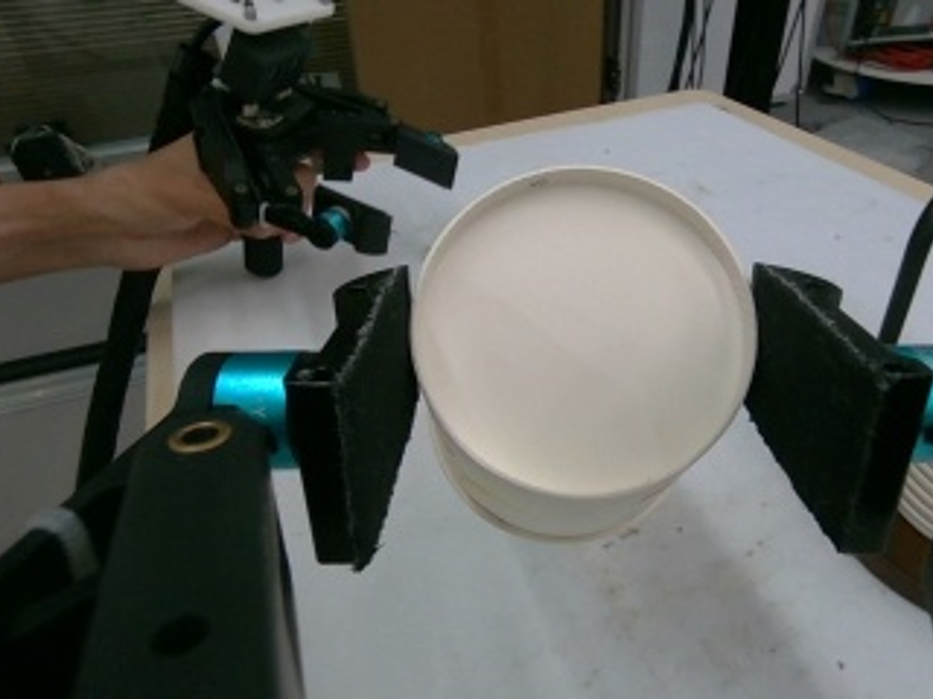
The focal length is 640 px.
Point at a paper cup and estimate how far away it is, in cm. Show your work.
Position in the image: (584, 330)
Endpoints: (451, 224), (690, 463)
Apparent size = √((690 - 451)² + (463 - 224)²) = 338 px
Real size ≈ 5.2 cm
Distance from the camera = focal length · real size / apparent size = 640 · 5.2 / 338 = 9.8 cm
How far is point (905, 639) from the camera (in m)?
0.21
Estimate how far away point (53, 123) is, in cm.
209.3
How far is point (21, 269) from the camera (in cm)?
34.0
